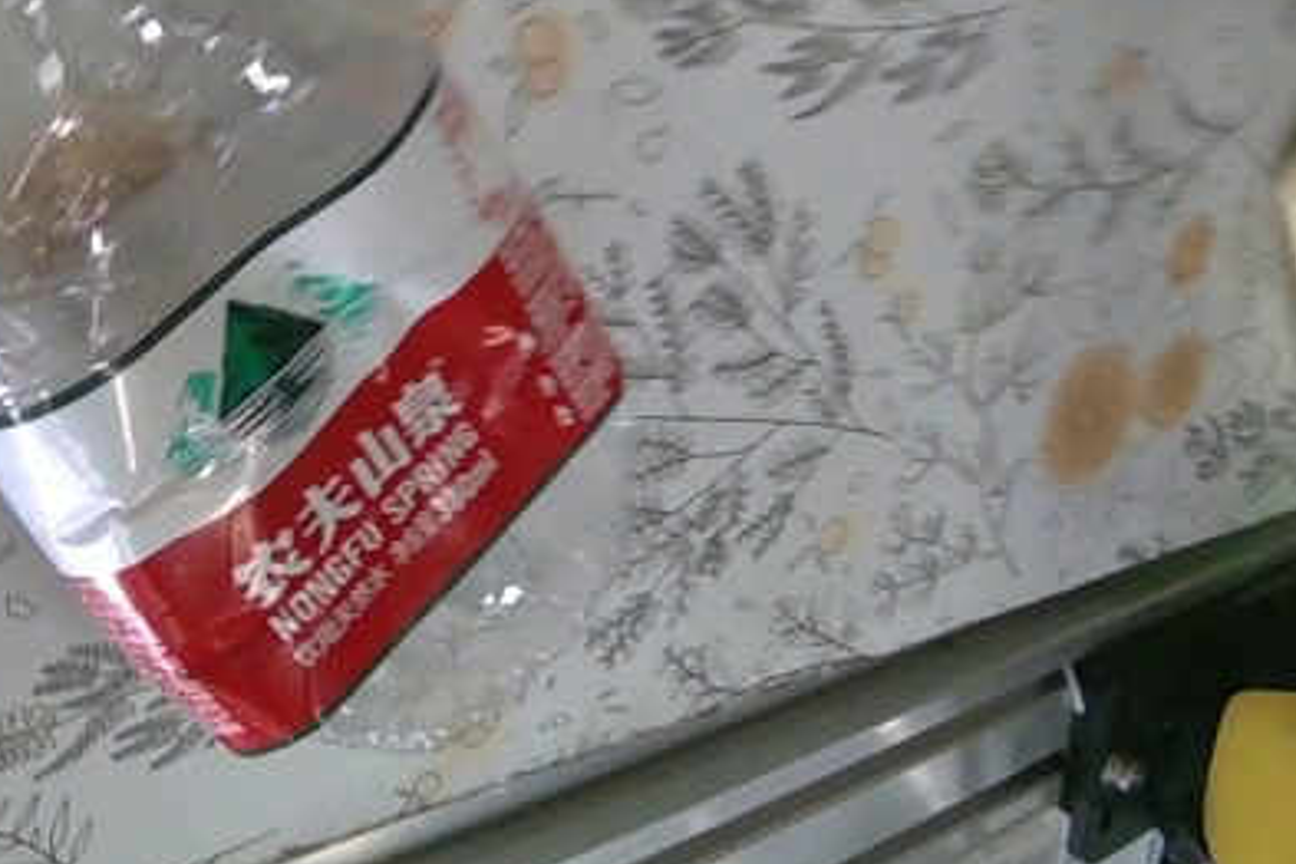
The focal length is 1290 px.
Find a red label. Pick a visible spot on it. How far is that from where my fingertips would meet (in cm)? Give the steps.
Where the fingertips would meet: pixel (566, 772), depth ≈ 9.4 cm
Red label: pixel (262, 615), depth ≈ 16.6 cm
Ahead = object depth − fingertip depth = 16.6 − 9.4 = 7.2 cm
Right of the fingertips ≈ -3.8 cm
Down from the fingertips ≈ 0.6 cm
Straight-line distance = √(ahead² + right² + down²) = √(7.2² + (-3.8)² + 0.6²) = 8.2 cm
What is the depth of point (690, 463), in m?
0.26
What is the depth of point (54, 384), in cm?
14.0
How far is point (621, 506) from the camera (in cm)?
25.4
